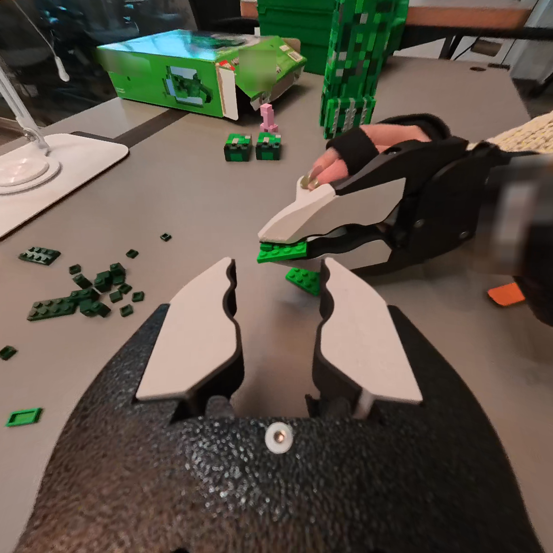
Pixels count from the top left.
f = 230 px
Distance (the spot at pixel (65, 63), the bright green studded plate at (284, 253)): 338.0 cm
Distance (the small bright green tile at (24, 416), the green box at (179, 75)): 48.8 cm
Distance (the spot at pixel (87, 114), the tall green block tower at (356, 66)): 47.4 cm
Distance (the spot at pixel (391, 350), the spot at pixel (226, 296)): 6.3 cm
